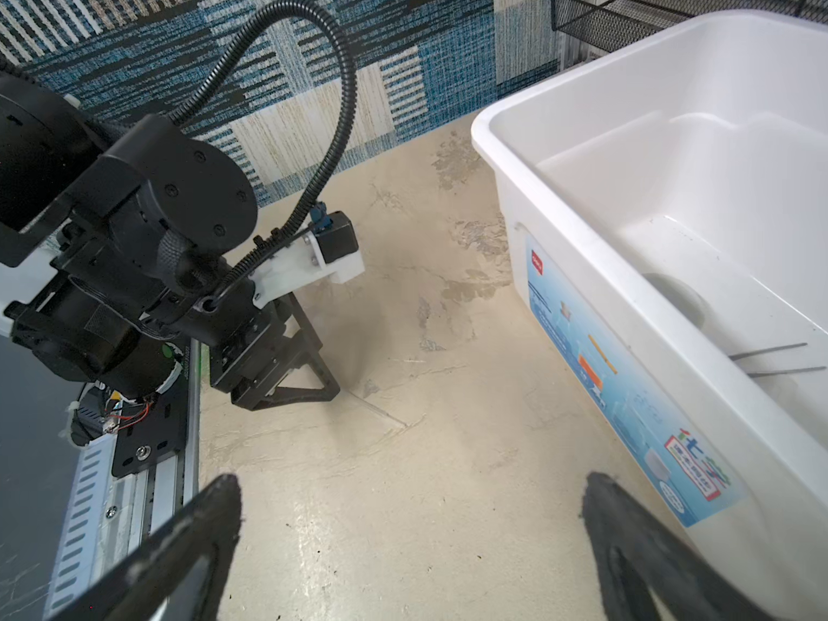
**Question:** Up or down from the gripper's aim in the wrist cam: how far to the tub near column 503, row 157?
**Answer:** up 53 millimetres

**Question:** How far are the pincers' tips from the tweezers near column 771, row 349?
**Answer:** approx. 345 millimetres

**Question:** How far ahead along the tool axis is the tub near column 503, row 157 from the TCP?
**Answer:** approx. 188 millimetres

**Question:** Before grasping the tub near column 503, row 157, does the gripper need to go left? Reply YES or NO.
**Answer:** NO

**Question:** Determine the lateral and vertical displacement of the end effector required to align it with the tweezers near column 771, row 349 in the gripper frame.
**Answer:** right 287 millimetres / down 81 millimetres

